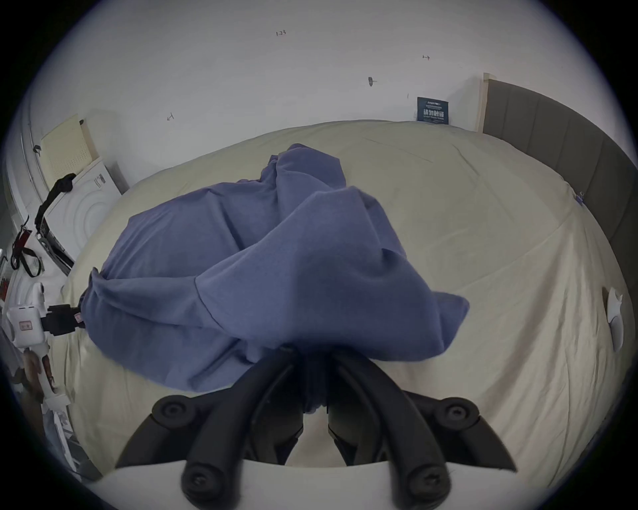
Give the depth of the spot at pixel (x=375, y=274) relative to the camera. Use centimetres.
10.1 centimetres
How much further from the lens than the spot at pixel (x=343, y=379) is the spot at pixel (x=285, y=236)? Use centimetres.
3.5 centimetres
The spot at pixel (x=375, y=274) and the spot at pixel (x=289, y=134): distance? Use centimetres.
66.3 centimetres
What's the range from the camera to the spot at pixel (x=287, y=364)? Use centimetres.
7.6 centimetres
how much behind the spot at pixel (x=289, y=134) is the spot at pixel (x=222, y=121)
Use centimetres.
8.8 centimetres
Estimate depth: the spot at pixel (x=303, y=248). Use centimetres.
10.1 centimetres
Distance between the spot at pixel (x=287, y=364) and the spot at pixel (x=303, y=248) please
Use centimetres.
5.9 centimetres
